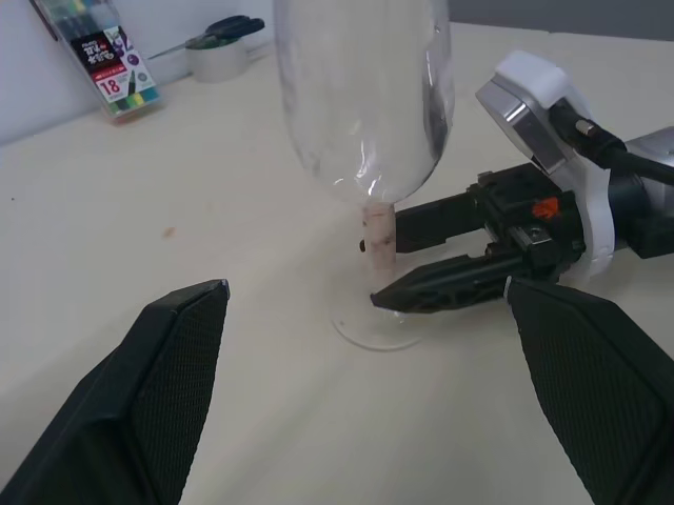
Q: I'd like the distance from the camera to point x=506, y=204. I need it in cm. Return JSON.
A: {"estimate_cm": 19.5}
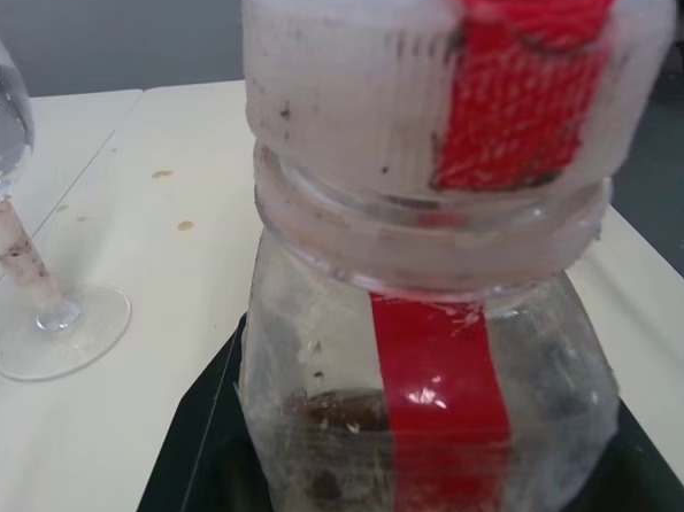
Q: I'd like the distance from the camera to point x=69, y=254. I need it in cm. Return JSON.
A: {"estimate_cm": 30.5}
